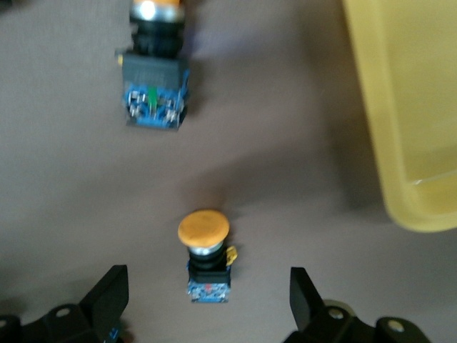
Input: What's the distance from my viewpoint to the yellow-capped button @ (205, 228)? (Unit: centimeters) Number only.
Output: 20.4
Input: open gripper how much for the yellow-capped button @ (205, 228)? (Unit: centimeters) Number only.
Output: 3.7
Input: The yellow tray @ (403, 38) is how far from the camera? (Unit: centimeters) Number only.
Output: 16.2
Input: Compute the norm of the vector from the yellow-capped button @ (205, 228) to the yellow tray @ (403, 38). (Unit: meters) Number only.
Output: 0.176
